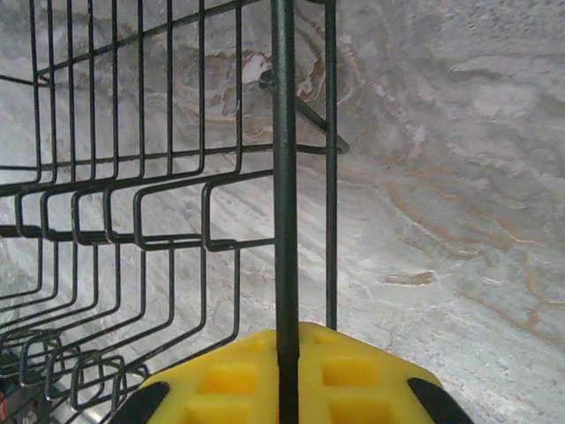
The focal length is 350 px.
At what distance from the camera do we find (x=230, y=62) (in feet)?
0.716

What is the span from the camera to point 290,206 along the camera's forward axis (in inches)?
2.74

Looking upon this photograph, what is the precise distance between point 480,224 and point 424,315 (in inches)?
2.04

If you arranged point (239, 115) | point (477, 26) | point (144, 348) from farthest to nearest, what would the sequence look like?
1. point (144, 348)
2. point (239, 115)
3. point (477, 26)

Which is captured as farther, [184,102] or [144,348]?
[144,348]

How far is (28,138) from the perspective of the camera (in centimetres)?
33.2

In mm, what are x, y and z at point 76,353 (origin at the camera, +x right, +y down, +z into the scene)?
(-178, 121, 293)

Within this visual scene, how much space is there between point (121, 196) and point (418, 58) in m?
0.229

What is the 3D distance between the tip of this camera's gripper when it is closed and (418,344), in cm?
10.8

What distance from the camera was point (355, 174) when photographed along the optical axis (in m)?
0.184

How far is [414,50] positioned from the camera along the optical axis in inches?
6.61

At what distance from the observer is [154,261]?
25.7 centimetres

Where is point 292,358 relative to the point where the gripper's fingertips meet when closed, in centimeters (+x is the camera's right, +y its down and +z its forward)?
(0.1, -0.5, -2.1)

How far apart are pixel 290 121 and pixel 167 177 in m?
0.182

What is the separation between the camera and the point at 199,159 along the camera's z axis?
0.738 ft

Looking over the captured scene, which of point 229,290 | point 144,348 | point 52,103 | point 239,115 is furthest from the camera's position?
point 52,103

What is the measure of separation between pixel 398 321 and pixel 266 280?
0.080 m

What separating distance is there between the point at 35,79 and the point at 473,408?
15.77 inches

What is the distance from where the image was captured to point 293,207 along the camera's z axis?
70 millimetres

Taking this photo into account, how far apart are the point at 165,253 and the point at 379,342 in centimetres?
15.8

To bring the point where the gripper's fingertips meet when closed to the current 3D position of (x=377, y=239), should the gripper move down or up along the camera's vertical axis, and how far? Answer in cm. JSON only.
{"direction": "up", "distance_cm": 2.1}

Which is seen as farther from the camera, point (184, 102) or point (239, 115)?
point (184, 102)

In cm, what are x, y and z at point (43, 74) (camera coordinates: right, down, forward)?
(-21.5, -12.3, 30.5)

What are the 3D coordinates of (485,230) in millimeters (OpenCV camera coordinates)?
(92, 8, 157)

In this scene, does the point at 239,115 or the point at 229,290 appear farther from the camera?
the point at 229,290

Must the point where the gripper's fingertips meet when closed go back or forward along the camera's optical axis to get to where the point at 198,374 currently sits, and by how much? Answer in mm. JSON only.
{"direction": "back", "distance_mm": 27}

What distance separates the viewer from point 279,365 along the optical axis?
0.072m
